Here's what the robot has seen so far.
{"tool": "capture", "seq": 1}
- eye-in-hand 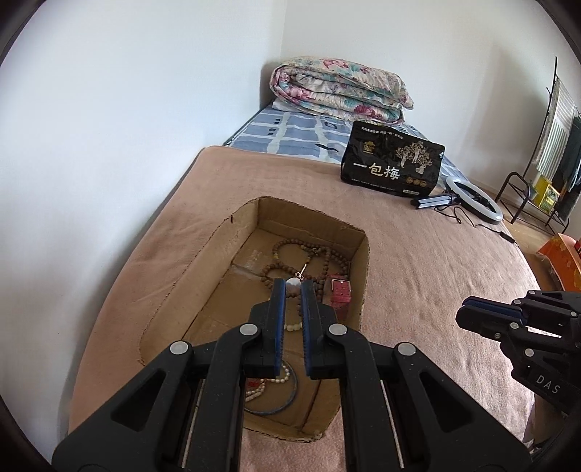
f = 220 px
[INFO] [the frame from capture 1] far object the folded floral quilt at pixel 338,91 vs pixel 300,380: the folded floral quilt at pixel 338,91
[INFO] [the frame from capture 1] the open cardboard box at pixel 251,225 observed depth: 0.319 m
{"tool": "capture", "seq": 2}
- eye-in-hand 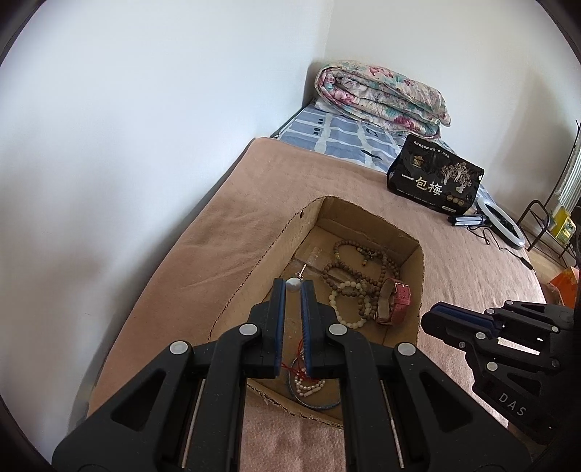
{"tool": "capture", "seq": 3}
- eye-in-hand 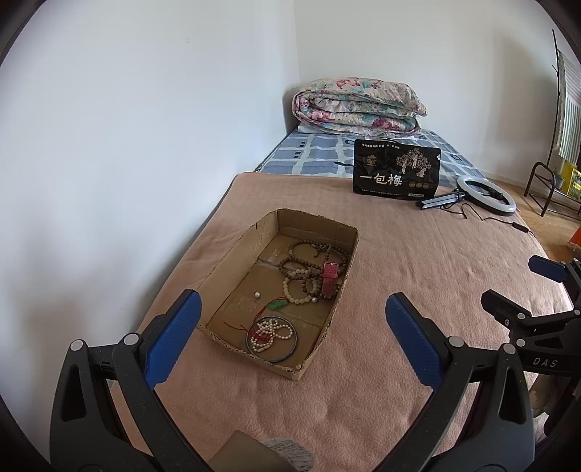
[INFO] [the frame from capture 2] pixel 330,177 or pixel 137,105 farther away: pixel 330,177
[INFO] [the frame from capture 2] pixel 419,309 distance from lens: 0.202 m
